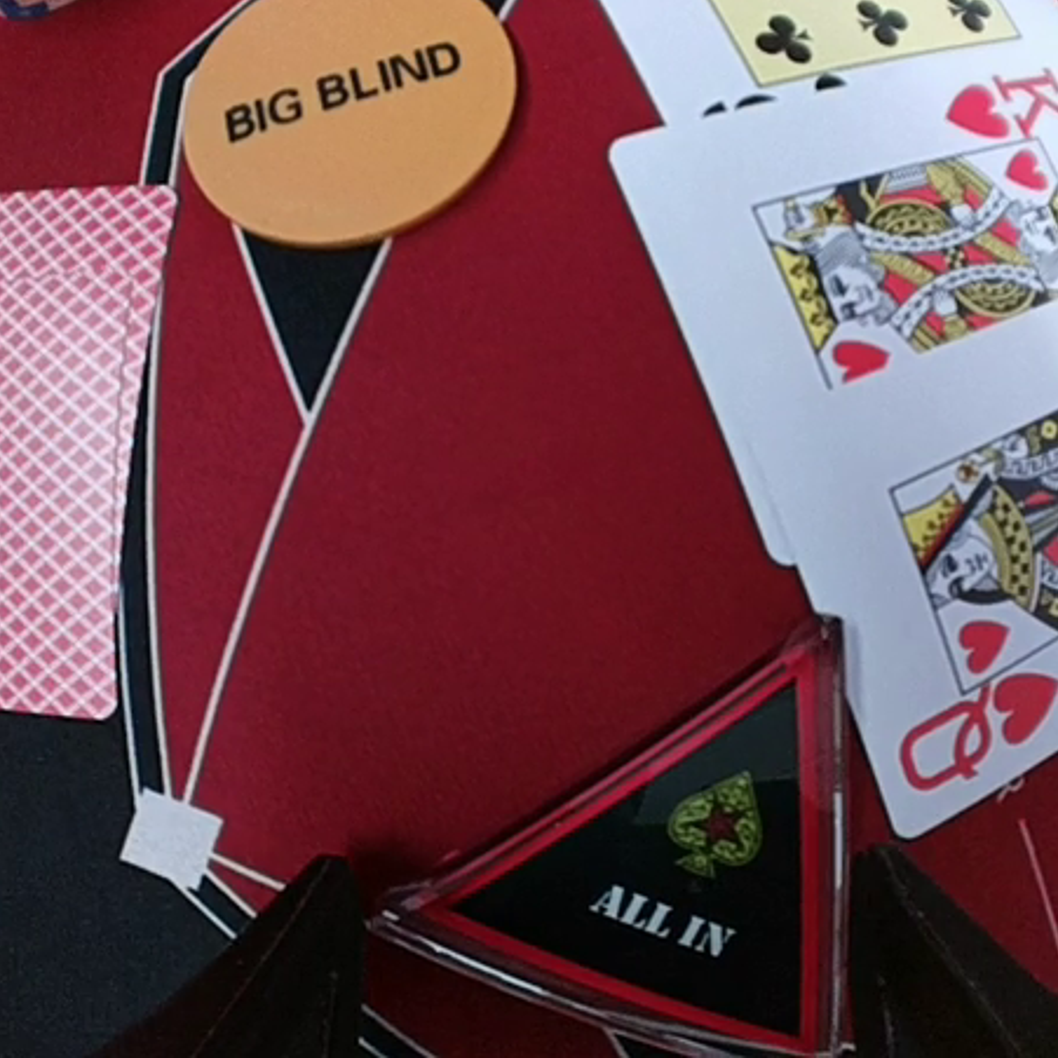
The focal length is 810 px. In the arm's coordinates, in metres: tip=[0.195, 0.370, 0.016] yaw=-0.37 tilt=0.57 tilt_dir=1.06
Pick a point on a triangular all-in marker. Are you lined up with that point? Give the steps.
Triangular all-in marker: at (672, 906)
Going straight down, the gripper lands at: (606, 899)
Offset right in the picture ≈ 0.008 m
Offset up in the picture ≈ -0.001 m
Picture right, in the arm's axes = (cos(yaw), sin(yaw)) = (cos(-0.37), sin(-0.37)) = (0.932, -0.362)
Picture up, in the arm's axes = (-sin(yaw), cos(yaw)) = (0.362, 0.932)
Move = offset right × picture right + offset up × picture up = 0.008 × (0.932, -0.362) + (-0.001) × (0.362, 0.932) = (0.007, -0.004) m
Target = tip + move = (0.195, 0.370) + (0.007, -0.004) = (0.202, 0.366) m
Length of the move = √(0.007² + (-0.004)²) = 0.008 m
Lined up (within 0.02 m)? 0.008 < 0.02, so yes
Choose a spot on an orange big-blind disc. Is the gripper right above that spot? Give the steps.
Orange big-blind disc: at (353, 97)
Going straight down, the gripper lands at: (606, 899)
Offset right in the picture ≈ -0.035 m
Offset up in the picture ≈ 0.107 m
Picture right, in the arm's axes = (cos(yaw), sin(yaw)) = (cos(-0.37), sin(-0.37)) = (0.932, -0.362)
Picture up, in the arm's axes = (-sin(yaw), cos(yaw)) = (0.362, 0.932)
Move = offset right × picture right + offset up × picture up = -0.035 × (0.932, -0.362) + 0.107 × (0.362, 0.932) = (0.006, 0.112) m
Target = tip + move = (0.195, 0.370) + (0.006, 0.112) = (0.201, 0.482) m
Length of the move = √(0.006² + 0.112²) = 0.112 m
Lined up (within 0.02 m)? 0.112 ≥ 0.02, so no
